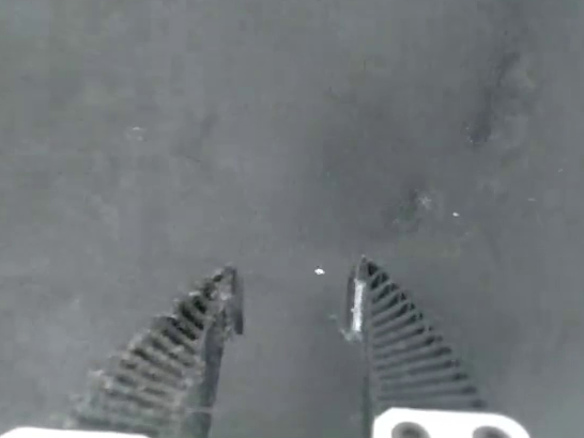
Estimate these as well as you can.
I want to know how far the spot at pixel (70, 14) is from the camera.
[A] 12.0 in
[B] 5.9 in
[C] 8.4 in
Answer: [B]
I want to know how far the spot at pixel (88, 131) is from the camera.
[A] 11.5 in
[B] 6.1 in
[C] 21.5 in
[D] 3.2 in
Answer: [B]
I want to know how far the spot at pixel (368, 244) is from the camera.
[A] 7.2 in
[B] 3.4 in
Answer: [A]
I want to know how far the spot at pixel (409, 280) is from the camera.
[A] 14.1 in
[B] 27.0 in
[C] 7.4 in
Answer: [C]
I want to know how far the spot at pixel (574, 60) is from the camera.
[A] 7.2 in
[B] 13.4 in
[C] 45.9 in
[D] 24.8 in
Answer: [A]
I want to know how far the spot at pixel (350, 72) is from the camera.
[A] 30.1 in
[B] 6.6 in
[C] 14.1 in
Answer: [B]
